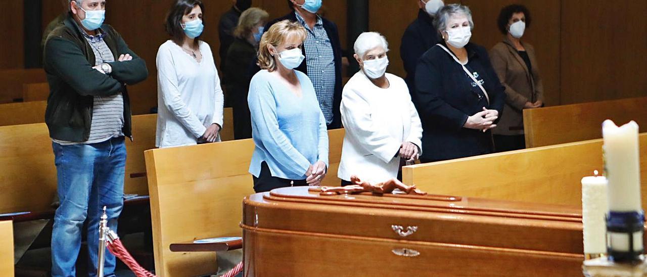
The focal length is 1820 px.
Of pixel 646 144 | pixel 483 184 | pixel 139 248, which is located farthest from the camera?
pixel 139 248

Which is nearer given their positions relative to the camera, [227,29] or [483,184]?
[483,184]

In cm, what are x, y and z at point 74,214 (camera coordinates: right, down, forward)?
(-117, 36, 854)

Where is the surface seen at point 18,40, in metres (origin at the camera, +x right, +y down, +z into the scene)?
(-3.75, -1.21, 22.37)

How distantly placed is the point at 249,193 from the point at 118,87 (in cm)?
83

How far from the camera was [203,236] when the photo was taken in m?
8.45

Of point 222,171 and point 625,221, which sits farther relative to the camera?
point 222,171

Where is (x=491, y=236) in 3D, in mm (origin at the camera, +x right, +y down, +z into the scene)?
(398, 233, 4312)

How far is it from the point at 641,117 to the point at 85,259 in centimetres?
381

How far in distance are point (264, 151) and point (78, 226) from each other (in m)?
1.24

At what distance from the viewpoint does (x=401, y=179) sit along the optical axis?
28.8 ft

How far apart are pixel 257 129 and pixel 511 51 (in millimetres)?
5031

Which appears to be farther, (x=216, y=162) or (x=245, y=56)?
(x=245, y=56)

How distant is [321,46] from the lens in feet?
32.5

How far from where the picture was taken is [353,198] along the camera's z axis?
4781 mm

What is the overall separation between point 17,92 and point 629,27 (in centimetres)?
618

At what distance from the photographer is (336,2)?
60.8 feet

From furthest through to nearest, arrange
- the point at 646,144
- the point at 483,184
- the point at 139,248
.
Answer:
the point at 139,248, the point at 646,144, the point at 483,184

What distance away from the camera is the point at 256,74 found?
7.97 meters

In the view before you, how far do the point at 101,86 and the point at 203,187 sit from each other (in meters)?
0.67

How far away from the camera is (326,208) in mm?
4668

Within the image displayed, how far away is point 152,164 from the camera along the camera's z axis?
813 centimetres

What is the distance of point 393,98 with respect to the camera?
8297mm
